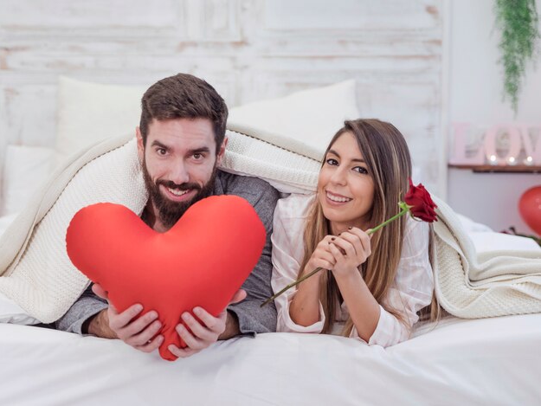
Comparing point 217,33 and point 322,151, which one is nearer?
point 322,151

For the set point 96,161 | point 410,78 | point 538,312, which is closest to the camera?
point 538,312

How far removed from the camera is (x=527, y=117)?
2.74m

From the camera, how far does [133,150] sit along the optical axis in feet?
4.75

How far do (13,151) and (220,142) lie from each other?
1548mm

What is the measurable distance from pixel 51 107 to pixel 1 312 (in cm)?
167

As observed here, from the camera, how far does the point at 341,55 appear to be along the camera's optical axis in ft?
8.82

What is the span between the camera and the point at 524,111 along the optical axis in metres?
2.74

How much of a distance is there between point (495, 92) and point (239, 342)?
79.6 inches

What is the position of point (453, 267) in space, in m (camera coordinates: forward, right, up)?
(1.34, 0.38, -0.13)

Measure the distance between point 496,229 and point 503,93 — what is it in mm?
590

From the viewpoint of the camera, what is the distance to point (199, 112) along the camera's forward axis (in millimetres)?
1312

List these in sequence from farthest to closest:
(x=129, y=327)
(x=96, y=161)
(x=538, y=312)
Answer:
1. (x=96, y=161)
2. (x=538, y=312)
3. (x=129, y=327)

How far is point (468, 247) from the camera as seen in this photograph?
52.6 inches

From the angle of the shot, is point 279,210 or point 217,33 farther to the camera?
point 217,33

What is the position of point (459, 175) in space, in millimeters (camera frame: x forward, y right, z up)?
(2780, 814, 120)

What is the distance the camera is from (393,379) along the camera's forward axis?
109 cm

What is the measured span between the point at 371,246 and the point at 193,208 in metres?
0.38

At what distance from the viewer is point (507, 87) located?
2.69 m

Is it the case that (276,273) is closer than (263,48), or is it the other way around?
(276,273)

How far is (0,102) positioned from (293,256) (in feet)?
6.37

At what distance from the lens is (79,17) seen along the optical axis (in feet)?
8.89

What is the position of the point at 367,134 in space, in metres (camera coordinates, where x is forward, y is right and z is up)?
(1.27, 0.19, 0.13)
